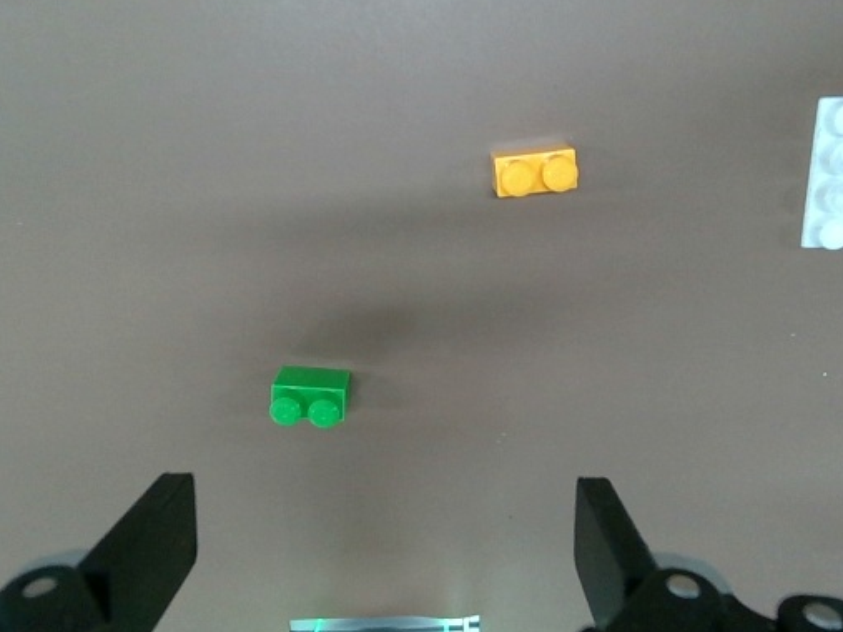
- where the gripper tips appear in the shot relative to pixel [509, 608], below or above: above
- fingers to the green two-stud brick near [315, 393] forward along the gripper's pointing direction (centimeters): 37.9
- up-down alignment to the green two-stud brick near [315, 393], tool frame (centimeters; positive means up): -9.6
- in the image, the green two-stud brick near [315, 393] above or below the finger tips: above
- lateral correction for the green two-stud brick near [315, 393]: left
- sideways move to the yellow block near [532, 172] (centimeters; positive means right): 8.9
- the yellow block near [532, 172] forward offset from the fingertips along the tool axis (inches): 13.4
